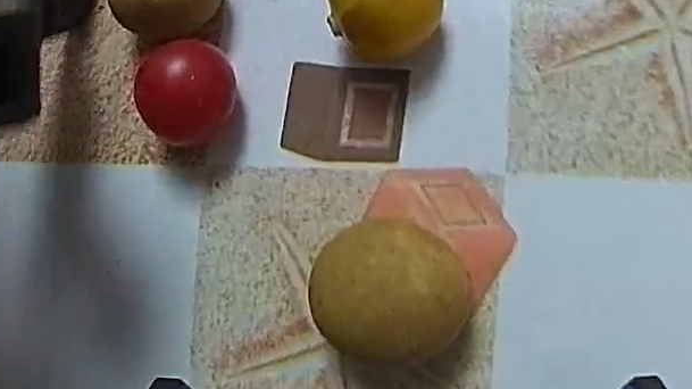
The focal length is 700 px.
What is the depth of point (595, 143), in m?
0.132
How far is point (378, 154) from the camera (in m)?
0.140
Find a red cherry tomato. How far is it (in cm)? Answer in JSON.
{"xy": [184, 88], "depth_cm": 13.1}
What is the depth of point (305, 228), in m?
0.141
